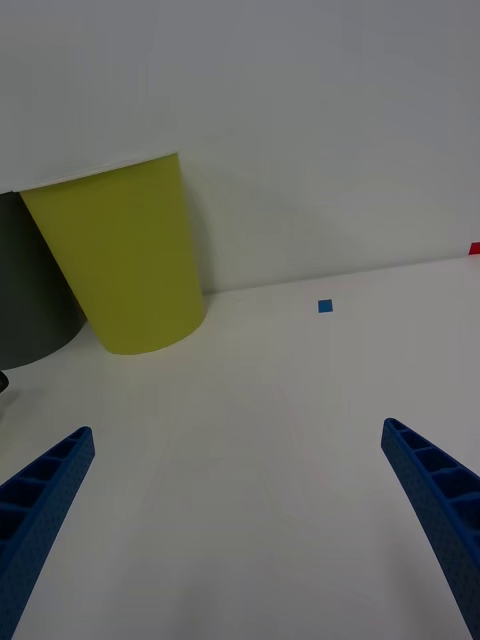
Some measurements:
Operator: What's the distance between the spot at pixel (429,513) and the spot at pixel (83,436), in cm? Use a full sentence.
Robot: The actual distance between the spot at pixel (429,513) and the spot at pixel (83,436) is close to 13.2 centimeters.
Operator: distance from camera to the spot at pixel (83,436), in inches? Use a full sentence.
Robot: The camera is separated from the spot at pixel (83,436) by 6.5 inches.
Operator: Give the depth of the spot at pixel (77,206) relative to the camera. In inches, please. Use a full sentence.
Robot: The spot at pixel (77,206) sits 17.8 inches from the camera.
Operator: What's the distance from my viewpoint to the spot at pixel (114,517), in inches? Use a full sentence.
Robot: Along the camera's viewing axis, the spot at pixel (114,517) is 12.8 inches out.
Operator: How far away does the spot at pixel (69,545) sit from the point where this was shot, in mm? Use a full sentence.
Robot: The camera sees the spot at pixel (69,545) at a depth of 312 millimeters.
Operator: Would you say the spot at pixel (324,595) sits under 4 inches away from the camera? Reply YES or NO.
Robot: NO.
